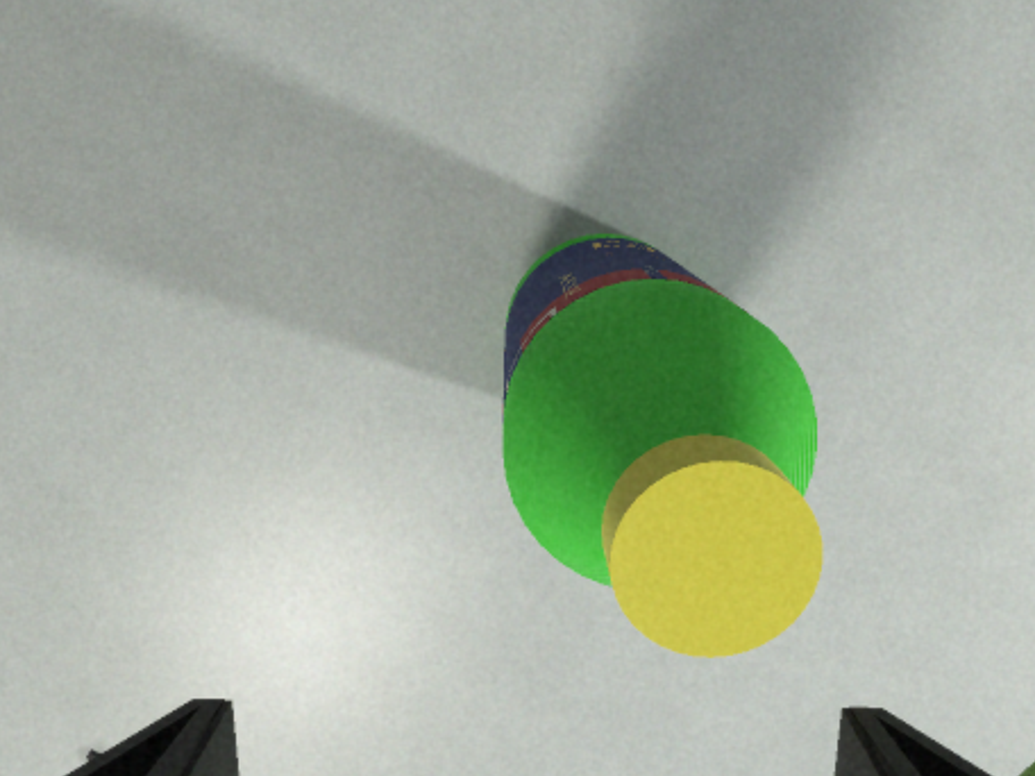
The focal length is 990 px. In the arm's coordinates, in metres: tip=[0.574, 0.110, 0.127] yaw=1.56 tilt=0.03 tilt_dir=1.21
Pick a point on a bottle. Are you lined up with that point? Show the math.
Bottle: at (636, 391)
Where the gripper would land: (524, 517)
Gap right in the image ~ 0.018 m
Gap up in the image ~ 0.030 m
Image right, in the arm's axes = (cos(yaw), sin(yaw)) = (cos(1.56), sin(1.56)) = (0.011, 1.000)
Image up, in the arm's axes = (-sin(yaw), cos(yaw)) = (-1.000, 0.011)
Move = gap right * image right + gap up * image up = 0.018 * (0.011, 1.000) + 0.030 * (-1.000, 0.011) = (-0.030, 0.018) m
Goal = tip + move = (0.574, 0.110) + (-0.030, 0.018) = (0.544, 0.128) m
Distance to move = sqrt((-0.030)**2 + 0.018**2) = 0.035 m
Lined up (within 0.02 m)? 0.035 >= 0.02, so no
